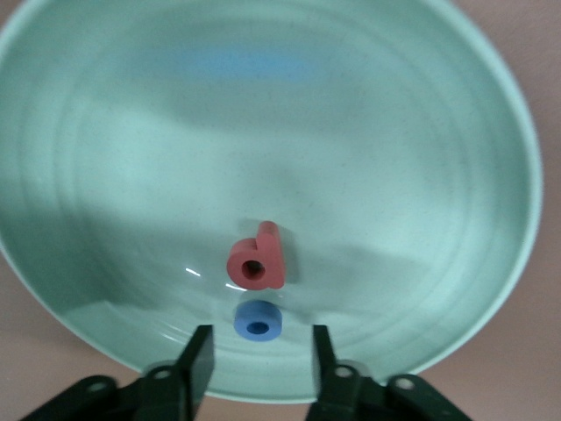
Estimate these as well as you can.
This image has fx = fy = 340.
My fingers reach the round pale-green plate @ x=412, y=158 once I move 0.057 m to the right, 0.086 m up and 0.034 m back.
